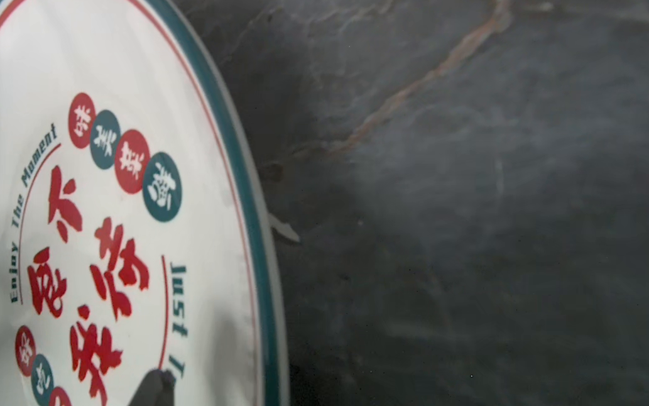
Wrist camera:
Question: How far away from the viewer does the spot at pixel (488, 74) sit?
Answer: About 8 centimeters

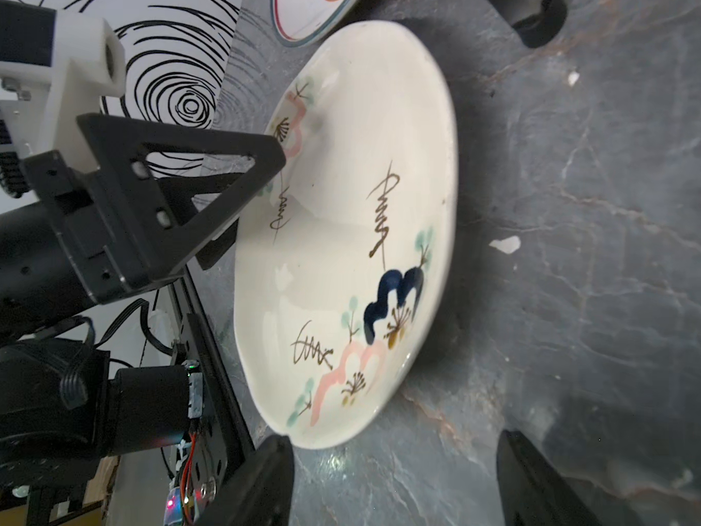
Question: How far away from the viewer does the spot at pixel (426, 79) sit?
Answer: About 13 centimeters

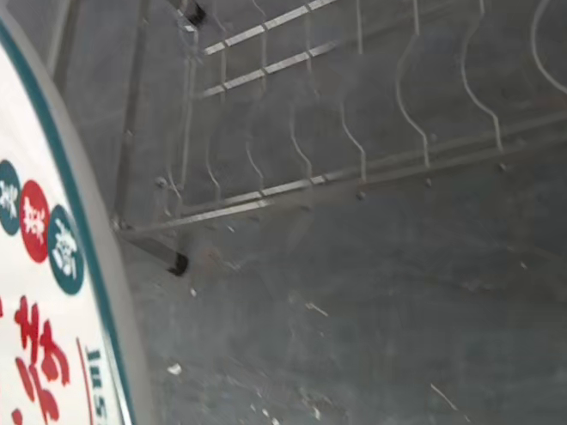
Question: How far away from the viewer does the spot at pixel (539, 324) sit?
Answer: About 32 centimeters

